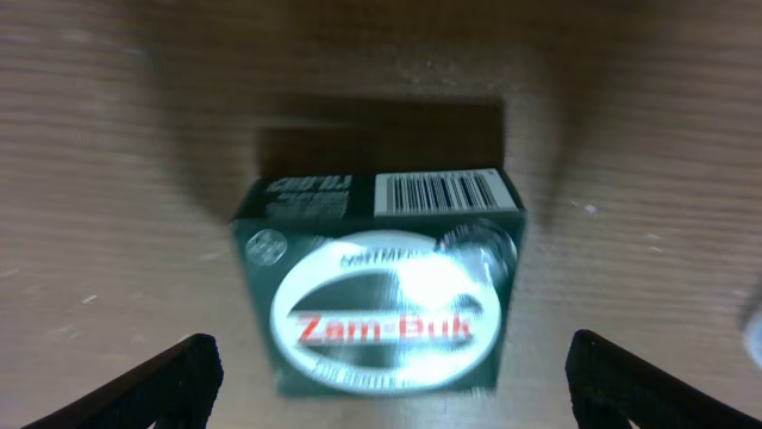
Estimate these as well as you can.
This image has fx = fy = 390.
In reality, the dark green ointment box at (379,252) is 2.3 in wide.
